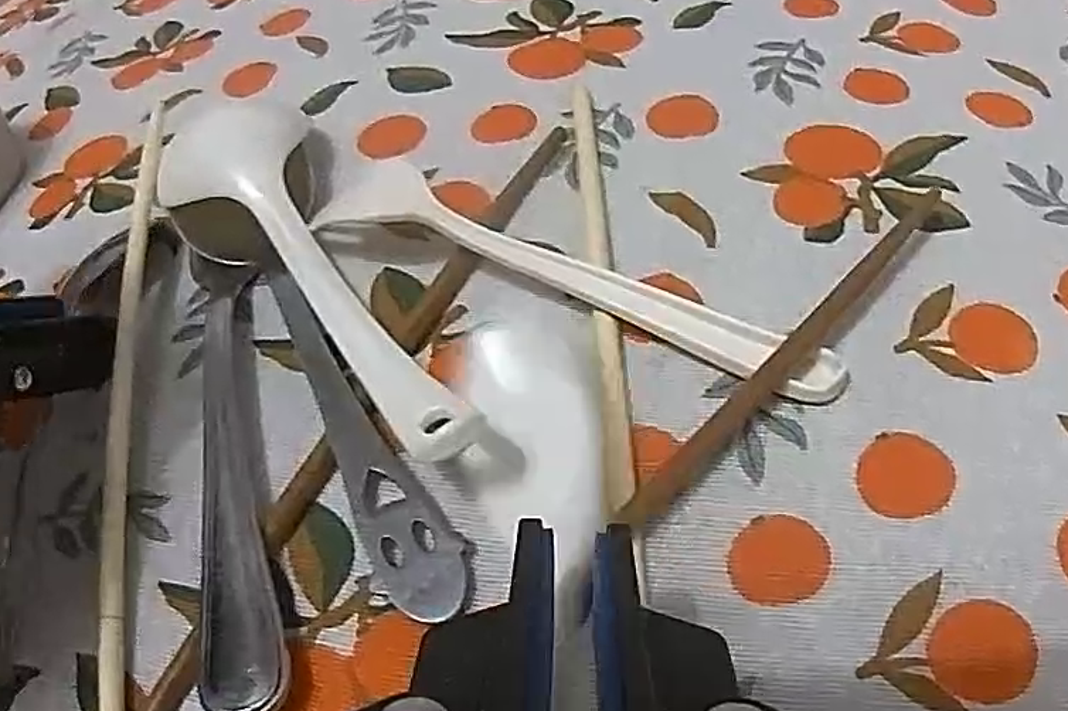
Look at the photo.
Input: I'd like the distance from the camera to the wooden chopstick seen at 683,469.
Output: The camera sees the wooden chopstick seen at 683,469 at a depth of 6.8 in.
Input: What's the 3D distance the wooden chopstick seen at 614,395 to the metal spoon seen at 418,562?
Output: distance from the wooden chopstick seen at 614,395 to the metal spoon seen at 418,562 is roughly 2.2 in
